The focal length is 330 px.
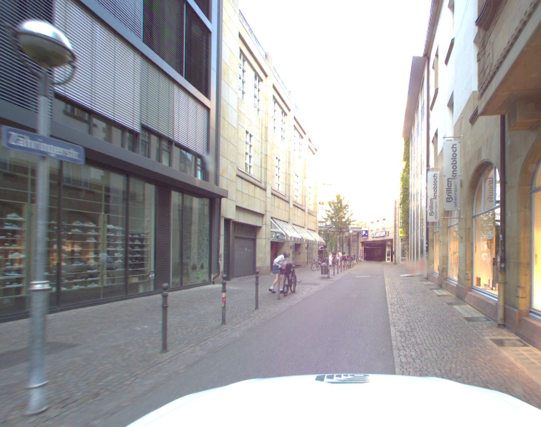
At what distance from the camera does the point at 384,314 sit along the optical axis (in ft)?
24.0

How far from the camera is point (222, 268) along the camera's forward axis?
52.8 ft

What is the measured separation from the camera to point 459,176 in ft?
30.9

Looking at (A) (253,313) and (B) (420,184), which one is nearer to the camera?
(A) (253,313)

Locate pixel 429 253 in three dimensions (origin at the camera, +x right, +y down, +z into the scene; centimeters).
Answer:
(859, 211, 1643)

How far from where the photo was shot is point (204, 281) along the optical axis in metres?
14.9

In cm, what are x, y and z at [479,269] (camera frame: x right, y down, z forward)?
(610, 159, 850)

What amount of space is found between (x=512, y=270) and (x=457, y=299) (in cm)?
402

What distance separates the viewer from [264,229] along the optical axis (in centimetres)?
2180

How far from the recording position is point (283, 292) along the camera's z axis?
40.4ft

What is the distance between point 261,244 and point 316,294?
33.7 ft

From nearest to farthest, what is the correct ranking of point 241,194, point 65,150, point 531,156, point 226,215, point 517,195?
point 65,150
point 531,156
point 517,195
point 226,215
point 241,194

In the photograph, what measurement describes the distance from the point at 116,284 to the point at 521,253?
10.4 meters

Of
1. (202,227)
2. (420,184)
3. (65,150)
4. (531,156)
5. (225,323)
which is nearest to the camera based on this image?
(65,150)

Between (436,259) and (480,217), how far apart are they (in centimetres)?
790

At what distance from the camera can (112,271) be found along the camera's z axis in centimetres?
1039

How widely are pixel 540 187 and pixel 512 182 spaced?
71 cm

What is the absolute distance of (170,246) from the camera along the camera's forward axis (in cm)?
1263

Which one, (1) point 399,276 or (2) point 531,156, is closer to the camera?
(2) point 531,156

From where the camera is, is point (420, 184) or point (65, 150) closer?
point (65, 150)

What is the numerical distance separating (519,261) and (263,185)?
17593 millimetres

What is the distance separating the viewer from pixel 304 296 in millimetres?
11733

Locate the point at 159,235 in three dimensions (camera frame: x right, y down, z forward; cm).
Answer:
(-365, 81, 1213)
